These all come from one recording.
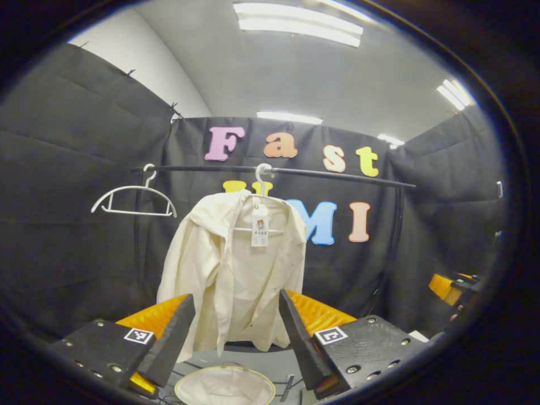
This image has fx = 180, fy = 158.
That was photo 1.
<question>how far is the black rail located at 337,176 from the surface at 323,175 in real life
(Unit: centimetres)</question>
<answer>I'd say 4.3 cm.</answer>
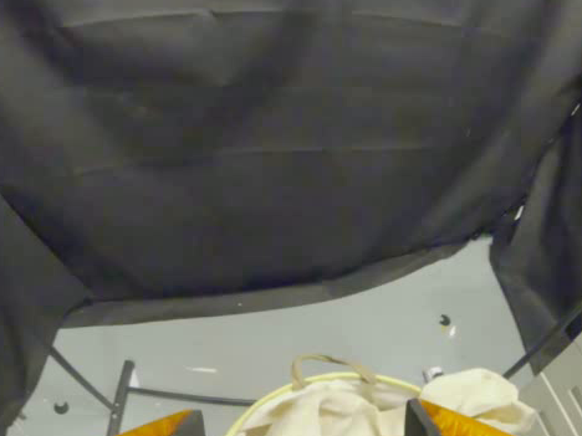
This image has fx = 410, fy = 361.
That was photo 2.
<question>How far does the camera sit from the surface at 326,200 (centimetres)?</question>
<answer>107.9 cm.</answer>
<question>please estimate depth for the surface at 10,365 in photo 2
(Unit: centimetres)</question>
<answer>71.8 cm or so.</answer>
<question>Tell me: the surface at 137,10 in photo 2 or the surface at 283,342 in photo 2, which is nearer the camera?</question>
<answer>The nearer one is the surface at 137,10 in photo 2.</answer>
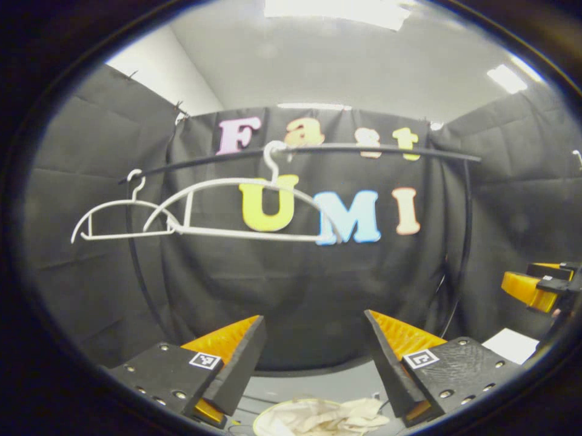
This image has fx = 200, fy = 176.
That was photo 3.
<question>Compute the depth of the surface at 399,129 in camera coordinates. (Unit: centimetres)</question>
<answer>Somewhere near 110.0 cm.</answer>
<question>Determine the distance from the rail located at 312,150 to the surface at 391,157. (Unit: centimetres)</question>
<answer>The distance is about 101.9 cm.</answer>
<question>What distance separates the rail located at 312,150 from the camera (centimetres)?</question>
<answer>It's 30.8 cm away.</answer>
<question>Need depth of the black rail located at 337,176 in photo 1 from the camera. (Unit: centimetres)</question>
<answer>It's roughly 48.5 cm from the lens.</answer>
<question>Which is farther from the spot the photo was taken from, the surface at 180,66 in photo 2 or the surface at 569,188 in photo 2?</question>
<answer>Farther: the surface at 569,188 in photo 2</answer>
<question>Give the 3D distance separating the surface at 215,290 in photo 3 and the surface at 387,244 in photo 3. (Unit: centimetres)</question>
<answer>It's about 104.4 cm.</answer>
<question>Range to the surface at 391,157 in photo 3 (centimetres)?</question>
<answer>I'd say 106.6 cm.</answer>
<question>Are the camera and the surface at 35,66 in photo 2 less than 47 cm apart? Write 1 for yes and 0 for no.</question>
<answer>0</answer>
